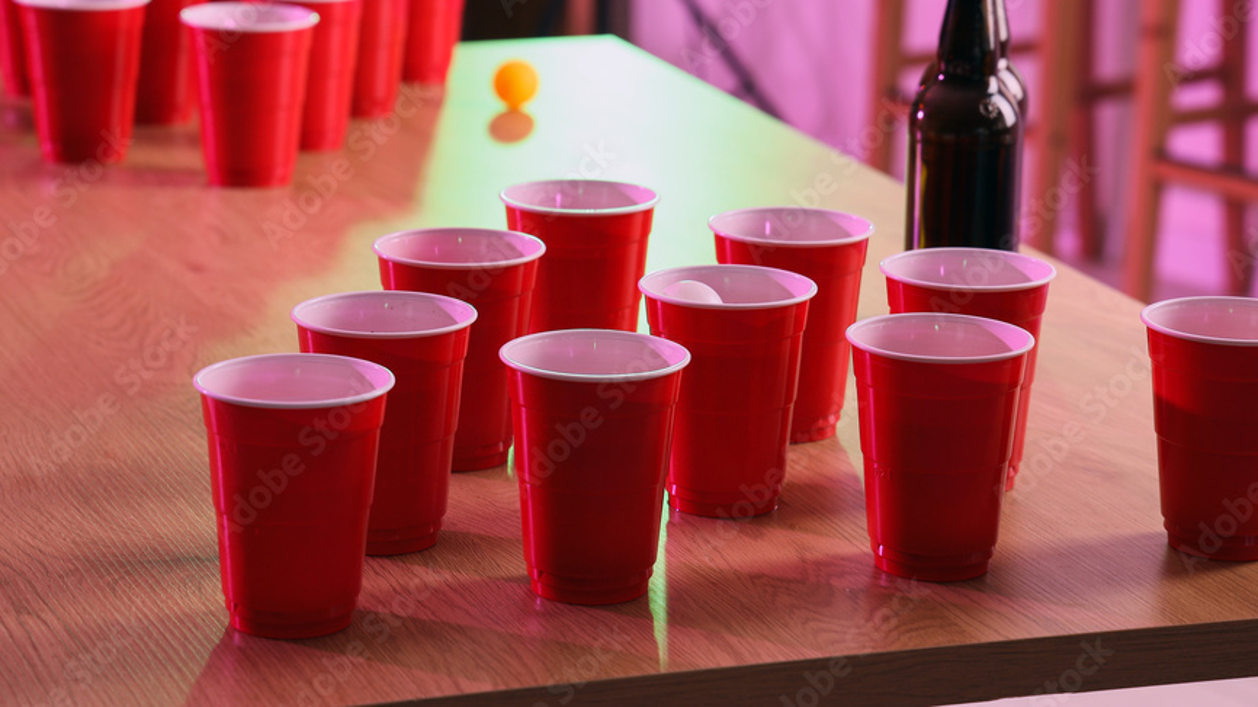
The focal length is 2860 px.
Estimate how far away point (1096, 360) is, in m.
1.624
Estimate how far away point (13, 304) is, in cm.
169.8
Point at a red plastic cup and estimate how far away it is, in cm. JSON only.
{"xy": [291, 485], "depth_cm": 124.7}
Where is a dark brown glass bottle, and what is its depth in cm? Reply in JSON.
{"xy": [965, 127], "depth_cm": 156.7}
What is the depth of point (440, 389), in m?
1.336
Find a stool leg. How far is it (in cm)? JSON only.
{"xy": [1155, 61], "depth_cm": 331.5}
